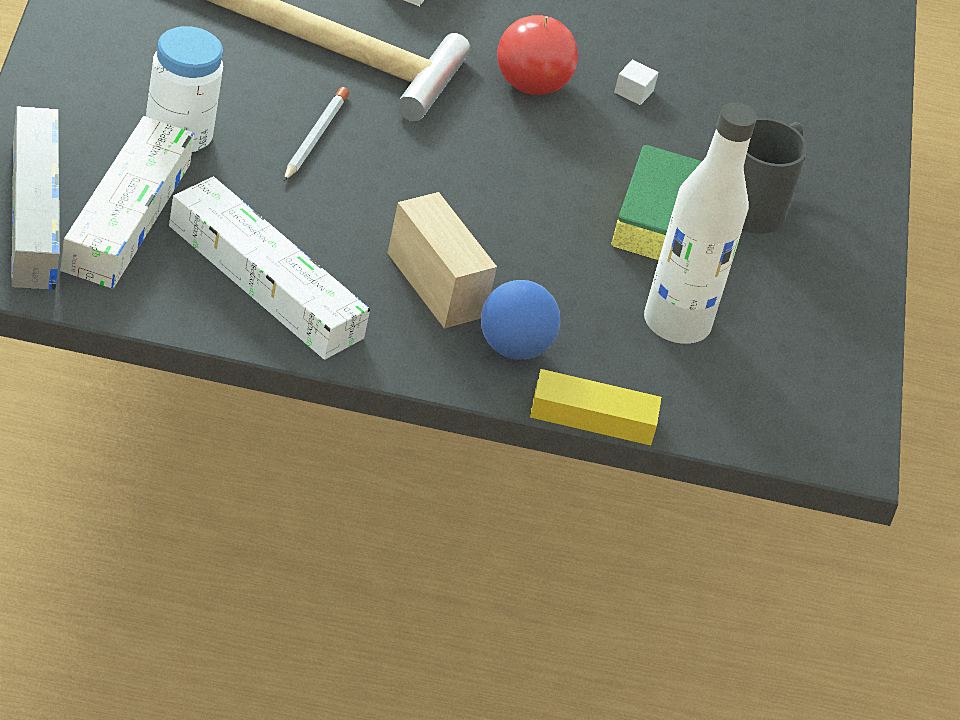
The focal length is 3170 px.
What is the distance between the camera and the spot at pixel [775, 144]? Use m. 2.84 meters
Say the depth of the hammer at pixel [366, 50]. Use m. 2.90 meters
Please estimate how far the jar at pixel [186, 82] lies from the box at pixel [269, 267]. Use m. 0.20 meters
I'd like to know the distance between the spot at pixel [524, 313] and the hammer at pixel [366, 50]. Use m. 0.40 meters
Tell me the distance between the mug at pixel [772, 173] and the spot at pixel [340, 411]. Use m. 0.83 meters
